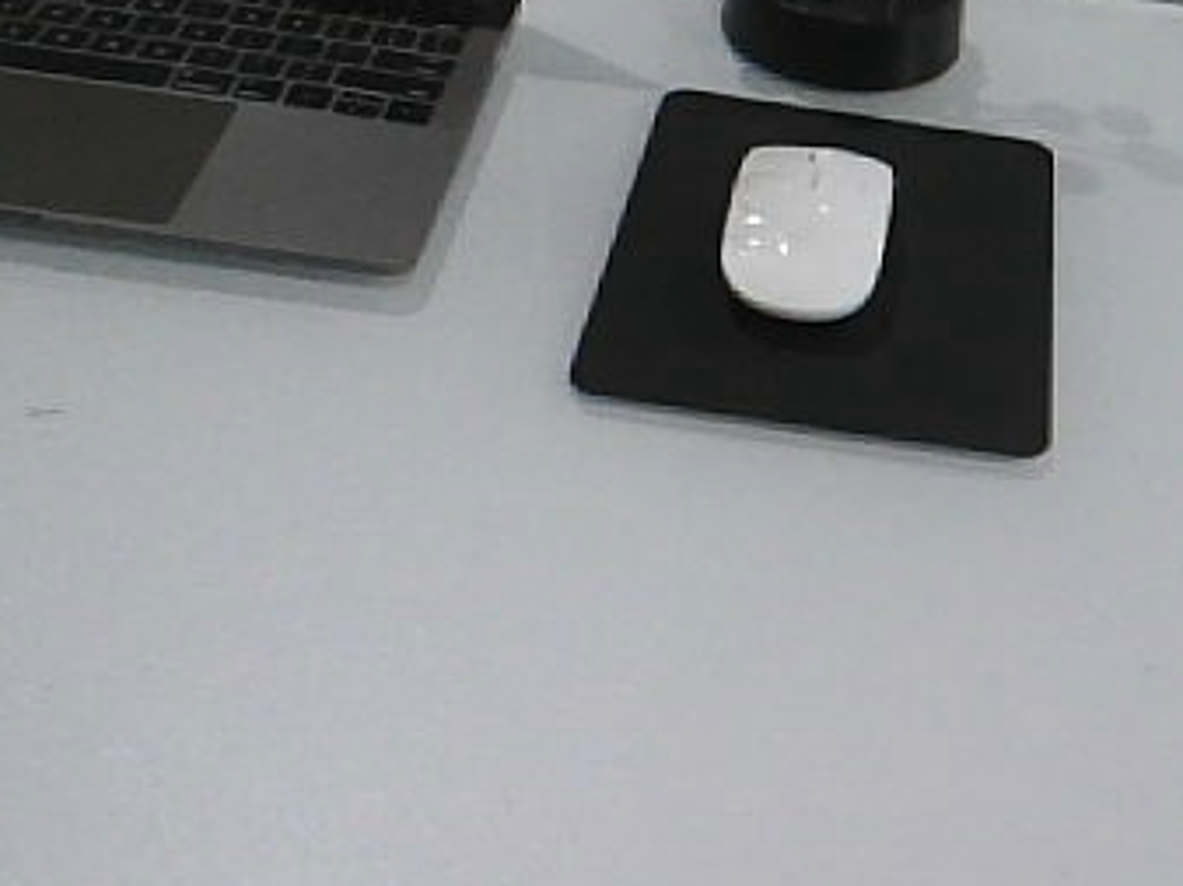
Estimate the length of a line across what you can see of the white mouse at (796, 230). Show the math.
Real size ~ 5.6 cm
Edges: (730, 217), (884, 248)
Size in pixels = sqrt((884 - 730)**2 + (248 - 217)**2) = 157 px
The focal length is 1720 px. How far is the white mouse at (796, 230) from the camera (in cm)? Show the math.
Distance from the camera = focal length * real size / size in pixels = 1720 * 5.6 / 157 = 61.4 cm
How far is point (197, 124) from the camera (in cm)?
64.2
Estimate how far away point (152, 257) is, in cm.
59.9
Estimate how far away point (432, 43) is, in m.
0.704
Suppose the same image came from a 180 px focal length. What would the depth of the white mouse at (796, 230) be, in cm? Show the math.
Distance from the camera = focal length * real size / size in pixels = 180 * 5.6 / 157 = 6.4 cm
